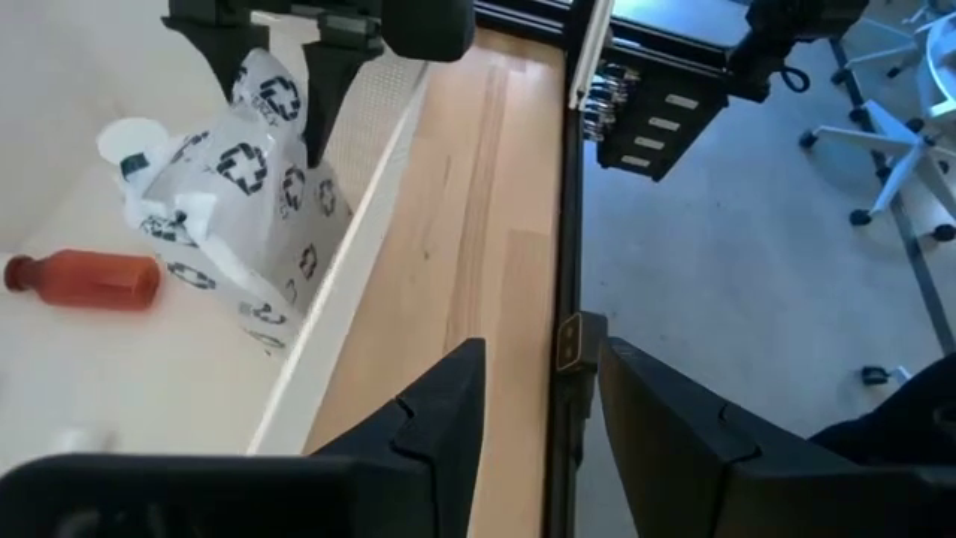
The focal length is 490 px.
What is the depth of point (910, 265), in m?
1.730
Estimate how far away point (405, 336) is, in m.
0.416
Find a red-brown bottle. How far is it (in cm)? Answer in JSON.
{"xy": [78, 278], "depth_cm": 35.3}
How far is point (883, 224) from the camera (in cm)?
179.3
